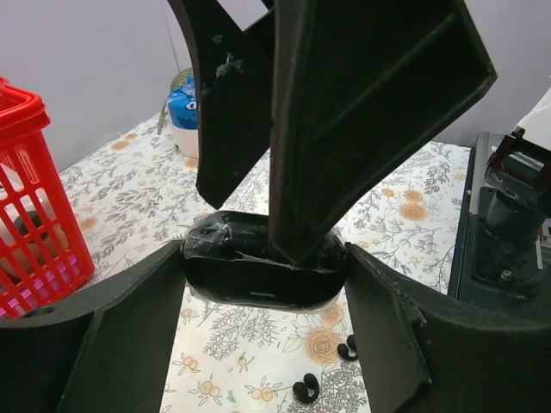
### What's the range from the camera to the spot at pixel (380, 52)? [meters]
The spot at pixel (380, 52) sits about 0.096 meters away.

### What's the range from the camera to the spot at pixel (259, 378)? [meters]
The spot at pixel (259, 378) sits about 0.340 meters away.

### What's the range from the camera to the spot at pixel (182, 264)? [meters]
The spot at pixel (182, 264) sits about 0.135 meters away.

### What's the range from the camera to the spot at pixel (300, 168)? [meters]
The spot at pixel (300, 168) sits about 0.094 meters away.

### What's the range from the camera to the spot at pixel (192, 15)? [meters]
The spot at pixel (192, 15) sits about 0.155 meters away.

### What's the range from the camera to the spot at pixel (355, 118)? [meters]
The spot at pixel (355, 118) sits about 0.098 meters away.

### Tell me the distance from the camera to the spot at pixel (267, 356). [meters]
It's roughly 0.357 meters from the lens.

